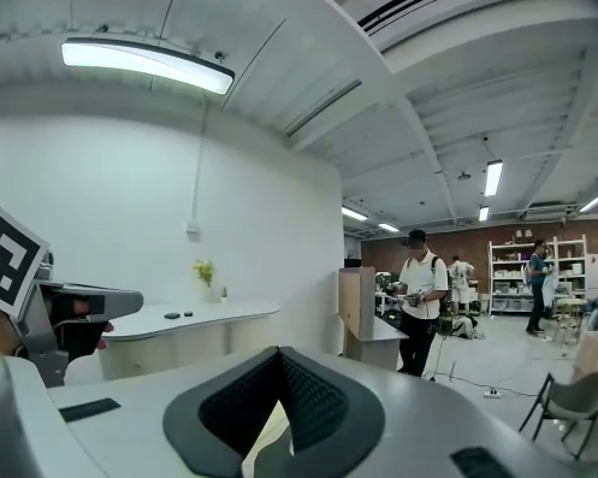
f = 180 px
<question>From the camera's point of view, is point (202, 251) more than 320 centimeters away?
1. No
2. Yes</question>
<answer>1. No</answer>
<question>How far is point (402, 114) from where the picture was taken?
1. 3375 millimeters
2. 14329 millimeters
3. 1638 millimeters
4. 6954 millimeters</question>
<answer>3. 1638 millimeters</answer>
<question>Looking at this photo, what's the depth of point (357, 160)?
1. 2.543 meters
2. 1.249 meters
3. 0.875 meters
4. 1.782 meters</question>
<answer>1. 2.543 meters</answer>
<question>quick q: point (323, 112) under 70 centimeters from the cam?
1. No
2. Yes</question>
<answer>1. No</answer>
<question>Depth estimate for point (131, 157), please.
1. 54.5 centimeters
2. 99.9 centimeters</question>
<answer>2. 99.9 centimeters</answer>
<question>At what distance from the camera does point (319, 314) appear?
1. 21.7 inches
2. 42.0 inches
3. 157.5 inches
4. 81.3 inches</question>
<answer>4. 81.3 inches</answer>
